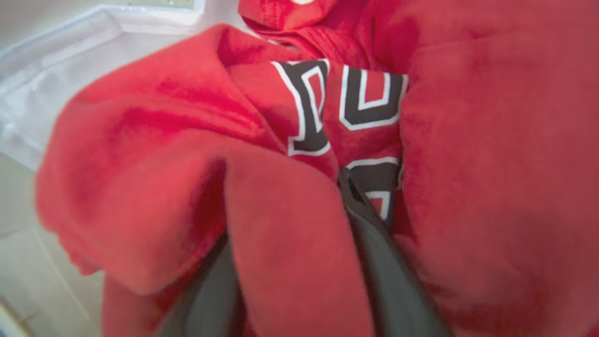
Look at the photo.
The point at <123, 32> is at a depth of 0.20 metres.
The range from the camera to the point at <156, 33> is 0.20 metres.
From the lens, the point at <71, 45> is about 0.20 metres away.
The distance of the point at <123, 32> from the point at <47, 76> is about 0.09 metres.
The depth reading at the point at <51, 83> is 0.21 metres.
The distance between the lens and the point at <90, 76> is 0.20 metres.
